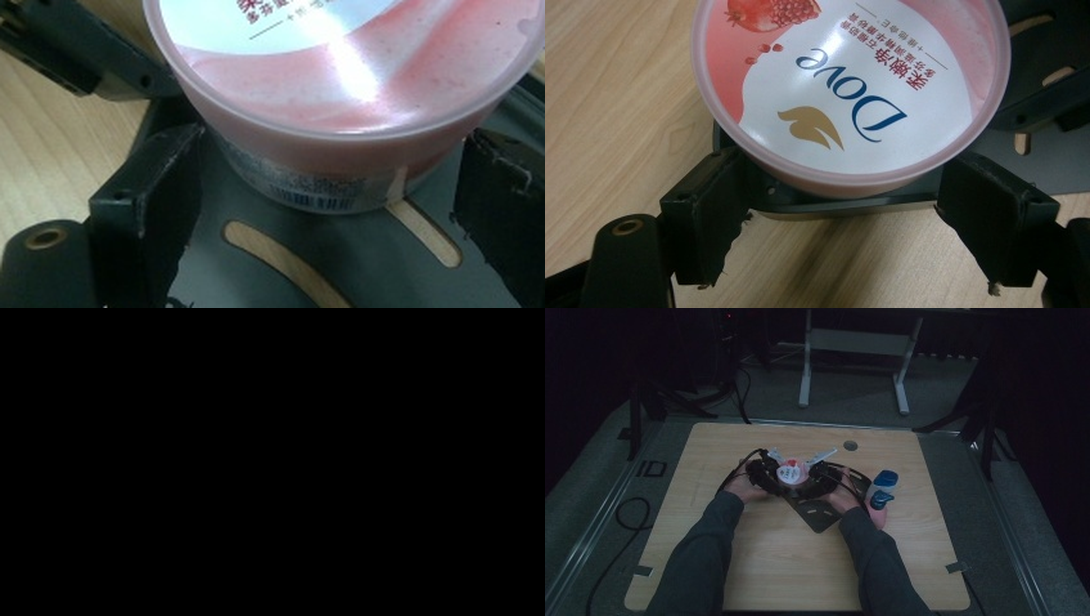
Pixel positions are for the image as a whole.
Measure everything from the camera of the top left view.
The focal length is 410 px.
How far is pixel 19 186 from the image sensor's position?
0.158 meters

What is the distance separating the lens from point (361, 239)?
0.140 m

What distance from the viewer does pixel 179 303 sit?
0.449 feet

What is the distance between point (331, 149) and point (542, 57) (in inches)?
5.05

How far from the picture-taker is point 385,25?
86mm

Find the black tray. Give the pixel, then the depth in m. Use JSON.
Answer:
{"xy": [333, 284], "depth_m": 0.136}

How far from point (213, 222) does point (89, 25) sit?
78 mm

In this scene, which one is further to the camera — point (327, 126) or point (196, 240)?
point (196, 240)

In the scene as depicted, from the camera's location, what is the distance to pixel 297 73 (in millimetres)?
84

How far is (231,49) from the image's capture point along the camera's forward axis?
87mm

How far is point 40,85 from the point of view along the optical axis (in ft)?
0.570

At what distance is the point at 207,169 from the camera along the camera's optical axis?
0.152 metres

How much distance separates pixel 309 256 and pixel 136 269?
0.266 ft

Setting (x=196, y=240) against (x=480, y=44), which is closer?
(x=480, y=44)

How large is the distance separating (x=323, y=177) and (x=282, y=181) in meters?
0.016

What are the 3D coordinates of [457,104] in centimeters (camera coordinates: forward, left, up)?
(7.9, -3.7, 1.0)

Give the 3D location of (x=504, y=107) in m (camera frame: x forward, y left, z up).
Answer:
(0.152, -0.089, 0.018)

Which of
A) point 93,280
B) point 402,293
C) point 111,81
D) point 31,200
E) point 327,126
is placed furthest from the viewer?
point 31,200
